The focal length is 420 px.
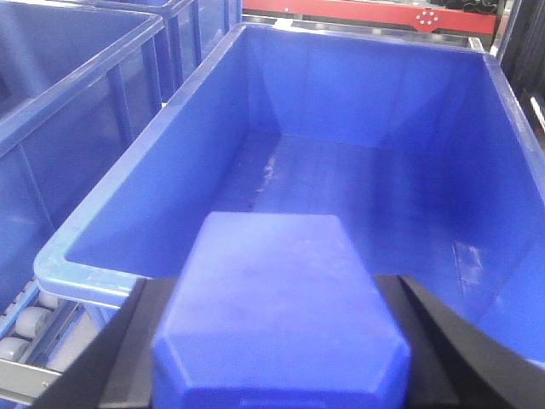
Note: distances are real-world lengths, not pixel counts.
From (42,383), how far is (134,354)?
1.238ft

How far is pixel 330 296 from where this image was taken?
8.1 centimetres

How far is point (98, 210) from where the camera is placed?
31.0cm

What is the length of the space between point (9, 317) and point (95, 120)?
23.3 cm

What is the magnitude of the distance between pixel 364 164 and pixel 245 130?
19.2 cm

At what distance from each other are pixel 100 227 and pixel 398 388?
0.288 metres

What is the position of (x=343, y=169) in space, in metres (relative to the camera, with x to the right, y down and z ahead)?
(0.104, -0.030, 0.619)

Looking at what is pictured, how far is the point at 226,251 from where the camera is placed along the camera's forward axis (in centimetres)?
9.9

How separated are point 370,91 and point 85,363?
0.589 meters

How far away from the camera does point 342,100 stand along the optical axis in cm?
62.7

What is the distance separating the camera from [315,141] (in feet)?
2.203

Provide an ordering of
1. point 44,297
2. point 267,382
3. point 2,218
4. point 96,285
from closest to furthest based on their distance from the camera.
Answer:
1. point 267,382
2. point 96,285
3. point 2,218
4. point 44,297

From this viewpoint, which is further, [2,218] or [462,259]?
[462,259]

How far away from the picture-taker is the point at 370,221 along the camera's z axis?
53.9cm

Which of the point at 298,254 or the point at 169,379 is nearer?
the point at 169,379

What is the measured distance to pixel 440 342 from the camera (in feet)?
0.273

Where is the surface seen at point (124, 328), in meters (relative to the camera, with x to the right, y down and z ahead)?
(-0.030, 0.028, 0.087)

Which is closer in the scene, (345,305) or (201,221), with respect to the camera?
(345,305)

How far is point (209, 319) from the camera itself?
0.072 metres

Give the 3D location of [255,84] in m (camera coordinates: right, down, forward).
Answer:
(-0.027, -0.161, 0.642)

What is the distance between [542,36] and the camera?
766 millimetres

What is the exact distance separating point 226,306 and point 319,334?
0.060ft

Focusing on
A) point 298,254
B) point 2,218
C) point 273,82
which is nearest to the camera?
point 298,254
